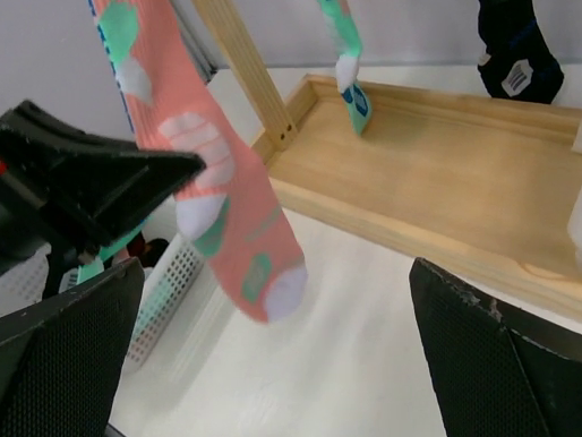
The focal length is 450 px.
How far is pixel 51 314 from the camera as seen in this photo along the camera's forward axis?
95 millimetres

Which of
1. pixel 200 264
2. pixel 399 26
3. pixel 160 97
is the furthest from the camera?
pixel 399 26

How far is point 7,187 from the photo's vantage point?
24.9 centimetres

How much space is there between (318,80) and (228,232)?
50.0 centimetres

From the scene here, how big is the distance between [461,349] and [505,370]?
2.1 cm

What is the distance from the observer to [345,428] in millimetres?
464

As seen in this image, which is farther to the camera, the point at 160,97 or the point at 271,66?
the point at 271,66

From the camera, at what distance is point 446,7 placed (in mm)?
679

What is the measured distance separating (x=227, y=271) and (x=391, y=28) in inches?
23.28

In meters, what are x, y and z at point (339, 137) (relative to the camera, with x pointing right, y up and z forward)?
(0.078, 0.132, 0.722)

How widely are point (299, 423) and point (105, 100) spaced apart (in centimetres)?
72.8

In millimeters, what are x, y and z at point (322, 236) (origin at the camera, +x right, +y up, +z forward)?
(43, -24, 623)

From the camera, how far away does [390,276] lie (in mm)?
546

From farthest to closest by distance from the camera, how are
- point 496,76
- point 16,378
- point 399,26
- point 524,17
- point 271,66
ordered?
point 271,66, point 399,26, point 496,76, point 524,17, point 16,378

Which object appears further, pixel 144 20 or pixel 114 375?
pixel 144 20

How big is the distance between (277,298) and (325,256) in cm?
21.3

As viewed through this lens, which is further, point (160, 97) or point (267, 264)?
point (267, 264)

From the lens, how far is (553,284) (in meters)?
0.425

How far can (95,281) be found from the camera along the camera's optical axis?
118 mm

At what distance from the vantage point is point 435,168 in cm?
61.1

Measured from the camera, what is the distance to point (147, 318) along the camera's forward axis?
58.1 cm

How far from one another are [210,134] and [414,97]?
17.17 inches

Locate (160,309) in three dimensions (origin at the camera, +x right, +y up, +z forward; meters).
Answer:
(-0.178, -0.124, 0.603)
